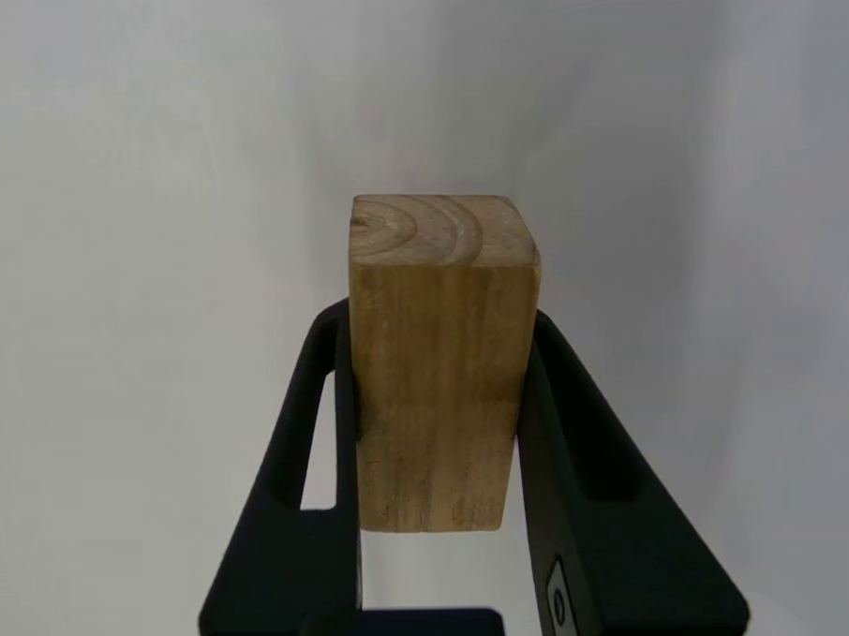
- The arched block at x=439, y=355 — how long is it (mm)?
- Around 69mm
- Quick one: is the arched block at x=439, y=355 under 10mm wide?
- Nope
- Please tell me the depth of the arched block at x=439, y=355 as seen from the camera. Measure in mm.
- Around 105mm
